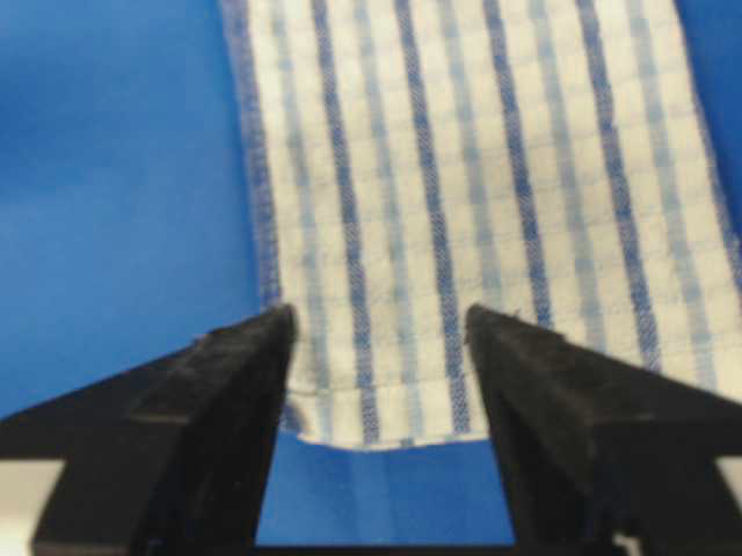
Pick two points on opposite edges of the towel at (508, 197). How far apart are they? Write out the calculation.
Real size ~ 13.9 cm
Edges: (255, 232), (715, 169)
Size in the image = sqrt((715 - 255)**2 + (232 - 169)**2) = 464 px
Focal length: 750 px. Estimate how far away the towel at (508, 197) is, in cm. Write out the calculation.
Distance from the camera = focal length * real size / size in the image = 750 * 13.9 / 464 = 22.5 cm
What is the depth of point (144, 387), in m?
0.10
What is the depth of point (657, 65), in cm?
22.0
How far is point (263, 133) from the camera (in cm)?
24.5
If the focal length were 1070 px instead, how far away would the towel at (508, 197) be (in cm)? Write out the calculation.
Distance from the camera = focal length * real size / size in the image = 1070 * 13.9 / 464 = 32.1 cm
